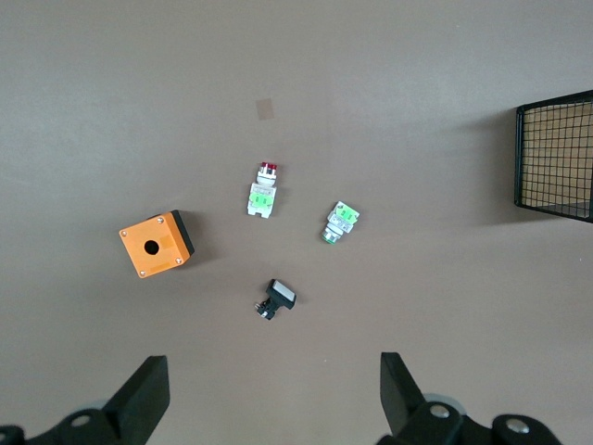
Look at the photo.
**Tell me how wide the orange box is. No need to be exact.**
9 centimeters.

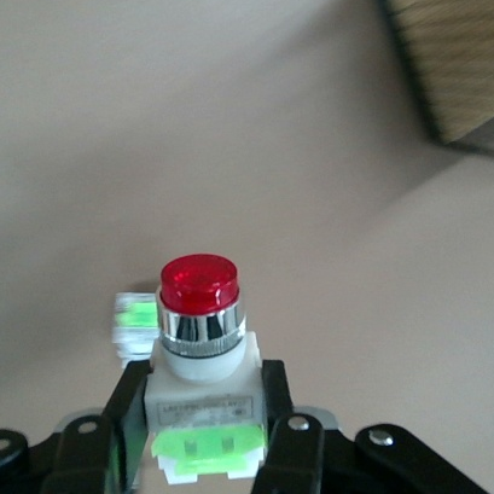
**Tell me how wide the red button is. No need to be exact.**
2 centimeters.

